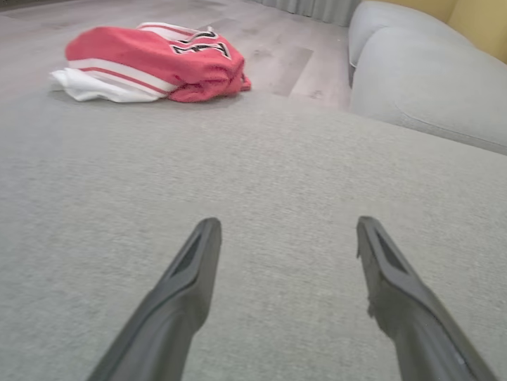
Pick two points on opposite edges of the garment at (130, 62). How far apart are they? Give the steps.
Actual span ≈ 19.0 cm
Edges: (69, 62), (244, 62)
Apparent span = 244 − 69 = 175 px
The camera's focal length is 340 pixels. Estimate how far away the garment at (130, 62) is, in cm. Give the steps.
Distance from the camera = focal length × actual span / apparent span = 340 × 19.0 / 175 = 36.9 cm
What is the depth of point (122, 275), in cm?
19.0
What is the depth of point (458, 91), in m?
0.73
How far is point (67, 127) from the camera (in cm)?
29.4
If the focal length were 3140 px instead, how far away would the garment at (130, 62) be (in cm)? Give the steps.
Distance from the camera = focal length × actual span / apparent span = 3140 × 19.0 / 175 = 340.9 cm
